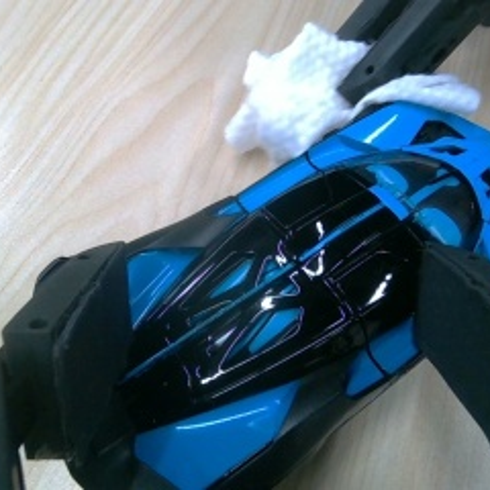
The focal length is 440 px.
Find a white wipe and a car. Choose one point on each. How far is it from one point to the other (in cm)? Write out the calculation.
White wipe: pixel (295, 107), depth ≈ 13.7 cm
Car: pixel (274, 280), depth ≈ 8.9 cm
Difference across the image ≈ 5.1 cm
Depth difference = 13.7 − 8.9 = 4.8 cm
Straight-line distance = √(difference across the image² + depth difference²) = √(5.1² + 4.8²) = 7.0 cm
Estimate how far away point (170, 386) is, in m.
0.083
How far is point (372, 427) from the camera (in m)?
0.116
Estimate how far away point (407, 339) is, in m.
0.090
